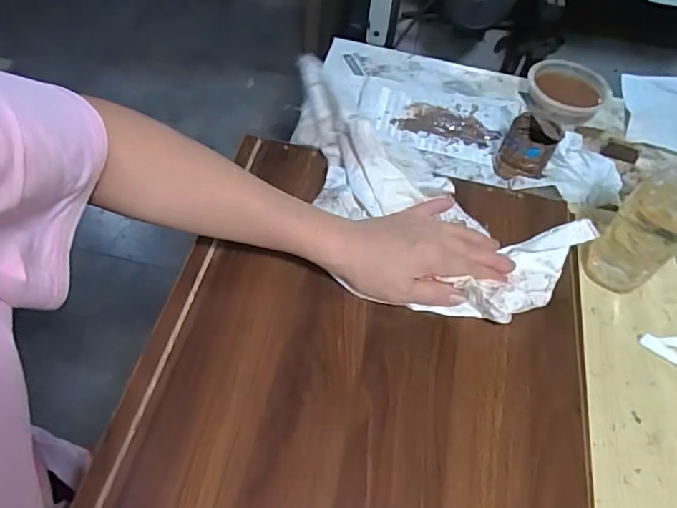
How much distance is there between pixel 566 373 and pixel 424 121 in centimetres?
48.0

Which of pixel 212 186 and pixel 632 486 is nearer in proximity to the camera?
pixel 212 186

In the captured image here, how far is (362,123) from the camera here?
0.549m

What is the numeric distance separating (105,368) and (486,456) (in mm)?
1280

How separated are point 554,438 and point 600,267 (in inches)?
11.65

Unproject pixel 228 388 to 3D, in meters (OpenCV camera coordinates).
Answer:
(-0.083, 0.102, 0.399)

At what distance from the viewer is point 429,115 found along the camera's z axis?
32.04 inches

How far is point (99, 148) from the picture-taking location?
1.175ft

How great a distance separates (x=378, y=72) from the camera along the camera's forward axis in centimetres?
86.8

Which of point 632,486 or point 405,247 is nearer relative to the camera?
point 405,247

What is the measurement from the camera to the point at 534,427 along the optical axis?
0.411 meters

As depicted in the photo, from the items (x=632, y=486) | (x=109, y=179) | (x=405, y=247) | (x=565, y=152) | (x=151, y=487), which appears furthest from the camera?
(x=565, y=152)

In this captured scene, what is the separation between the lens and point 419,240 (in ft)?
1.461

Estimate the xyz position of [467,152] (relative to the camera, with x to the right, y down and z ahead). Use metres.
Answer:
(0.188, -0.148, 0.767)

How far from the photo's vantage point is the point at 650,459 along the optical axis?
0.513 m

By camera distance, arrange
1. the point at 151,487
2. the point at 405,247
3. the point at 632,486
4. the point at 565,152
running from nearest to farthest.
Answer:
1. the point at 151,487
2. the point at 405,247
3. the point at 632,486
4. the point at 565,152

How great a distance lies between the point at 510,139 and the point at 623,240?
210mm

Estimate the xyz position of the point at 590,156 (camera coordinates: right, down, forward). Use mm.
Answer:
(350, -136, 734)

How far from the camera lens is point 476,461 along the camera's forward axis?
39.3 cm

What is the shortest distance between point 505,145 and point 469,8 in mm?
686

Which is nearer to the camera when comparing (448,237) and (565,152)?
(448,237)

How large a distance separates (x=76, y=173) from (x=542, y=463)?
388 millimetres

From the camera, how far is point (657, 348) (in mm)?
580
